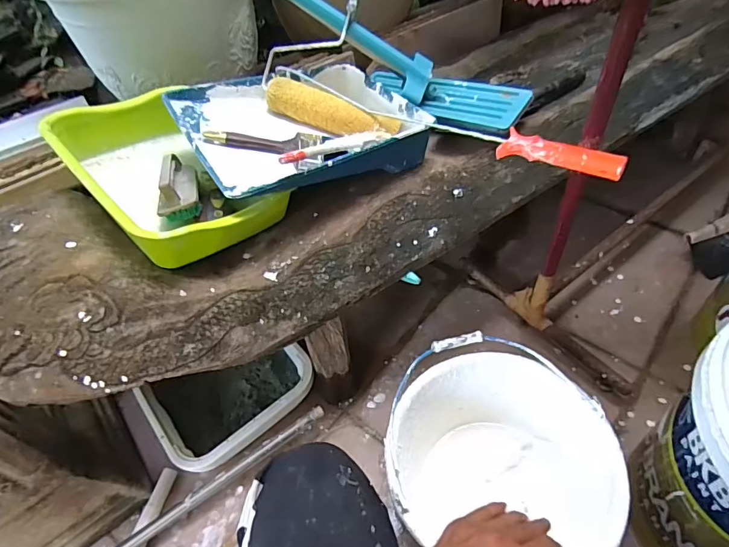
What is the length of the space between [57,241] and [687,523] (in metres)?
0.861

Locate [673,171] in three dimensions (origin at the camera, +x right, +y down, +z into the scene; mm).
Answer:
(792, -260, 1146)

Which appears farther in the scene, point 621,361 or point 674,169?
point 674,169

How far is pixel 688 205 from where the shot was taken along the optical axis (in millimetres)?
1019

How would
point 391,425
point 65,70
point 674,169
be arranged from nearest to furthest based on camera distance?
point 391,425, point 674,169, point 65,70

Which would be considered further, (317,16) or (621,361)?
(621,361)

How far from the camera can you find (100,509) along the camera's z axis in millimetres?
735

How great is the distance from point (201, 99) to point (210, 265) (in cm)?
29.5

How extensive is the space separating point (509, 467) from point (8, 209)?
848 millimetres

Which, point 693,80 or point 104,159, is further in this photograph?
point 693,80

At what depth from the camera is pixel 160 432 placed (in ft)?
2.527

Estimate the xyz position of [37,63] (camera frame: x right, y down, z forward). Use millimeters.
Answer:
(-1099, -706, 1506)

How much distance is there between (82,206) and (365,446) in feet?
1.970

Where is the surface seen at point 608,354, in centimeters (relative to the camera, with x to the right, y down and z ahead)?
(46.4, 15.4, 85.4)

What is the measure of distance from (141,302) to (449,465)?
1.737ft

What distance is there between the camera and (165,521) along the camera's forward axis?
74.8 centimetres

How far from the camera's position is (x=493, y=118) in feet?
2.455

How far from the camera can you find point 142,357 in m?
0.558

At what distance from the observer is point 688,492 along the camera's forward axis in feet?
1.718

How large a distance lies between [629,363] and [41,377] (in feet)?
3.051

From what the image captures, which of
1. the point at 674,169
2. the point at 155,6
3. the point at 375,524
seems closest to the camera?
the point at 375,524

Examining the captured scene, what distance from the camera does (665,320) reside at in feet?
2.906

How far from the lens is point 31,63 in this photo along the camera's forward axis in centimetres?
152.3
